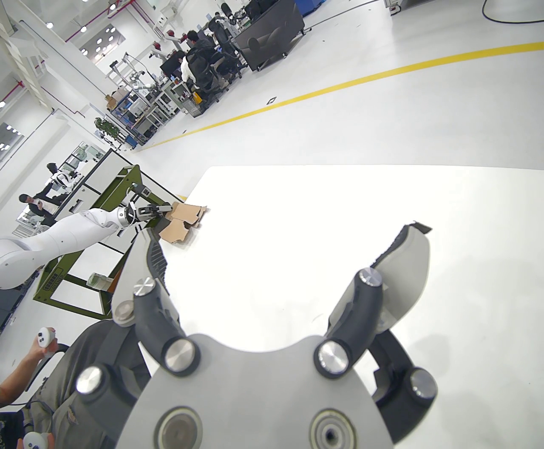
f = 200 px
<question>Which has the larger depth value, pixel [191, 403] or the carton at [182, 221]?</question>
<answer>the carton at [182, 221]</answer>
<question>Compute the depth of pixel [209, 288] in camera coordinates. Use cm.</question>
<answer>approximately 47.0 centimeters</answer>
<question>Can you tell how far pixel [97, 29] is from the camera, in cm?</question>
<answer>approximately 455.4 centimeters</answer>
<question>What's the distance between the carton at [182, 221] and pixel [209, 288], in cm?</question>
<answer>approximately 29.8 centimeters</answer>
